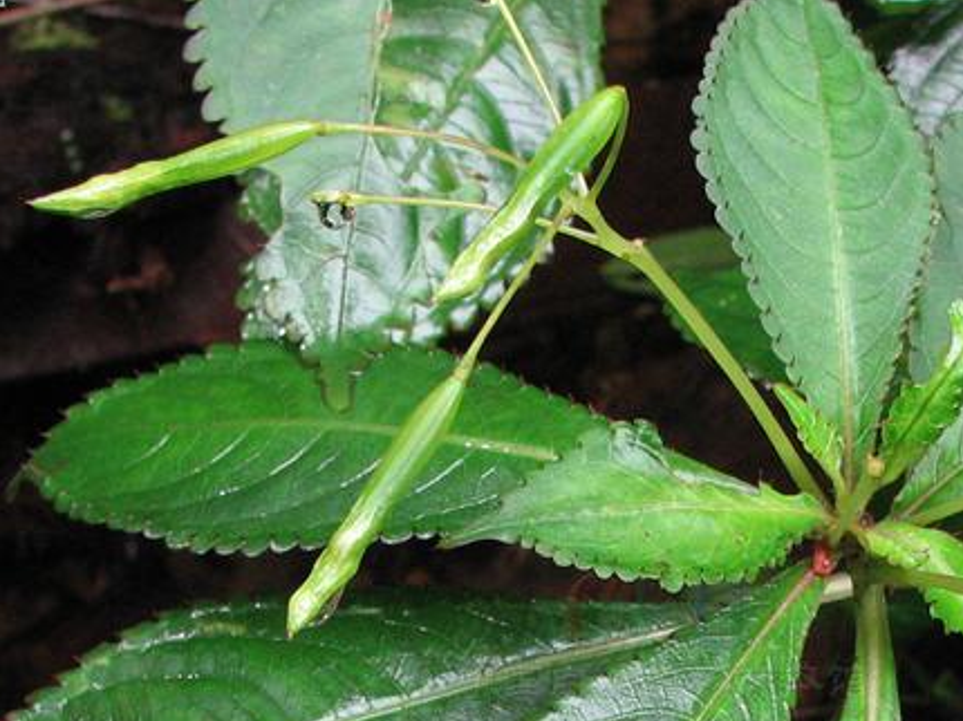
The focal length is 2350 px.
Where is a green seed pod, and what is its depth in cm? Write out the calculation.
Pixel: (180, 171)
Edge pixels: (34, 207), (325, 126)
Size in the image = √((325 − 34)² + (207 − 126)²) = 302 px
Actual size ≈ 3.7 cm
Depth = focal length × actual size ÷ size in the image = 2350 × 3.7 ÷ 302 = 28.8 cm
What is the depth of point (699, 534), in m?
0.319
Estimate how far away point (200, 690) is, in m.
0.347
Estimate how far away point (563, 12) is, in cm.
40.2
